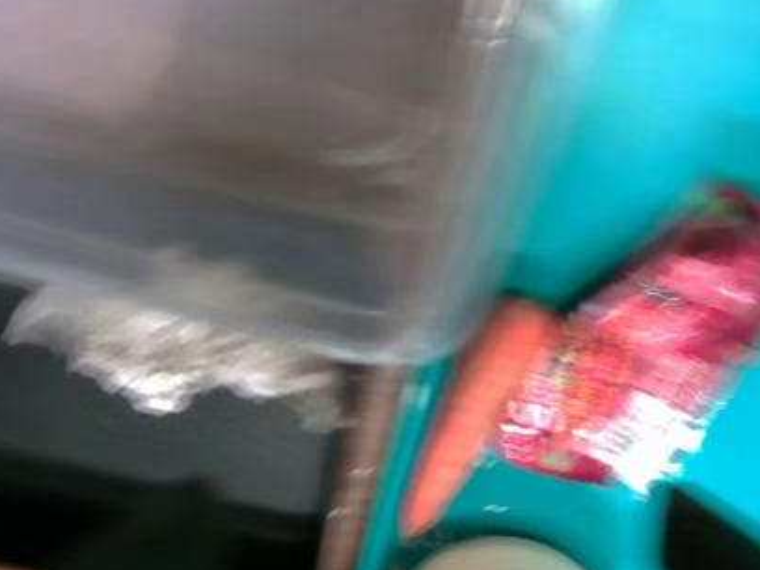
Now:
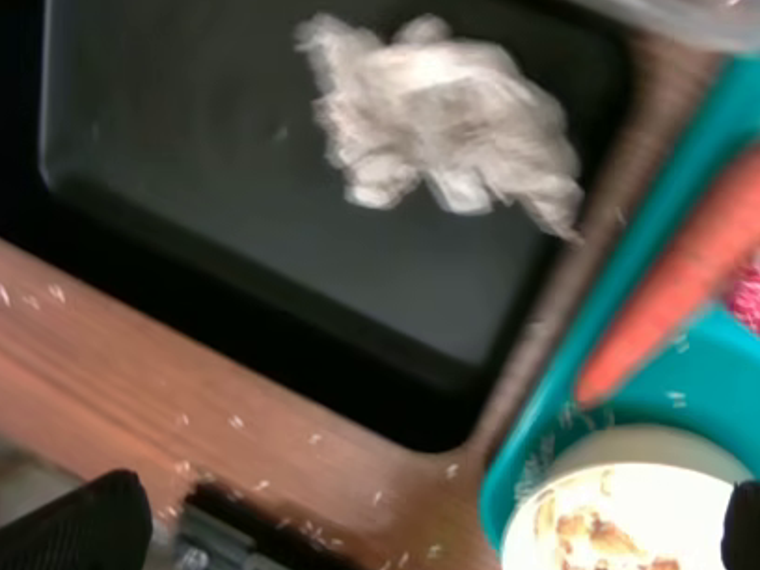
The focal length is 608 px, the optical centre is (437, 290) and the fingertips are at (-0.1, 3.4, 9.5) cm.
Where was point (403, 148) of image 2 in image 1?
[172, 366]
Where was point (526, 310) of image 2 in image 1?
[336, 465]
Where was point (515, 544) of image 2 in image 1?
out of view
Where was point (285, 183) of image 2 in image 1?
[73, 410]
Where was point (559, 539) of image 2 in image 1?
out of view
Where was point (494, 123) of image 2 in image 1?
[238, 344]
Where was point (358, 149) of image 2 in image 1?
[128, 374]
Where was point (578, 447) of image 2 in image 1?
out of view
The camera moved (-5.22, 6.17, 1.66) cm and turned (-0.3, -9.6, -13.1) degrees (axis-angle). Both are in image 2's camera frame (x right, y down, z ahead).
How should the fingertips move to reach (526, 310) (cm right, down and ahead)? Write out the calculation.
In image 1: (336, 465)
Lens distortion: small
With the camera's turn undone = (336, 465) rotated by (0.3, 9.6, 13.1) degrees = (402, 443)
Shift in y = 443 - 310 = 133 px
Pixels from centre = 443 - 290 = 153 px
Depth = (focal length * move down - pixels from centre * move ahead) / shift = (608 * 6.17 - 153 * 1.66) / 133 = (3751.36 - 253.98) / 133 = 3497.38 / 133 = 26.3 cm
Right of the camera = (x - centre x) * depth / focal length = (526 - 437) * 26.3 / 608 = 3.8 cm
Down from the camera = (y - centre y) * depth / focal length = (310 - 290) * 26.3 / 608 = 0.9 cm
From the fingertips = (right, down, depth) - fingertips = (3.8, 0.9, 26.3) - (-0.1, 3.4, 9.5) = (3.9, -2.5, 16.8) cm
Would closing now pinch that exact spot? no
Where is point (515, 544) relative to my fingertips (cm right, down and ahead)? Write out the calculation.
In image 1: out of view, so can't triangulate
Depth by eye: about 27.5 cm
Right of the camera = (x - centre x) * depth / focal length = (515 - 437) * 27.5 / 608 = 3.5 cm
Down from the camera = (y - centre y) * depth / focal length = (544 - 290) * 27.5 / 608 = 11.5 cm
From the fingertips = (right, down, depth) - fingertips = (3.5, 11.5, 27.5) - (-0.1, 3.4, 9.5) = (3.6, 8.1, 18.0) cm
Would closing now pinch that exact spot? no
